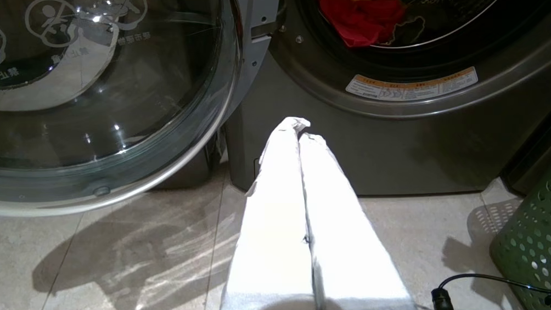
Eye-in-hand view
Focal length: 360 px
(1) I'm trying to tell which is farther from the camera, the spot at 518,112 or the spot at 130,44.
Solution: spot at 518,112
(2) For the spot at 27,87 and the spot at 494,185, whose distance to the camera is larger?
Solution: spot at 494,185
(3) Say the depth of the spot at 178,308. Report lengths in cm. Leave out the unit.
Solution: 71.5
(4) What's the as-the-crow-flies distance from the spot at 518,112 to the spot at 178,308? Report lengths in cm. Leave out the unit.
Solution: 76.1
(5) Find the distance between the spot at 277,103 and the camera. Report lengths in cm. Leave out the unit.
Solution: 65.7
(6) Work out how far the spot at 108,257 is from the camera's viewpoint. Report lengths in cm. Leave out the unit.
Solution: 78.1
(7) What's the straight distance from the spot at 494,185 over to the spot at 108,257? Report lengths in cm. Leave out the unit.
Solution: 94.7
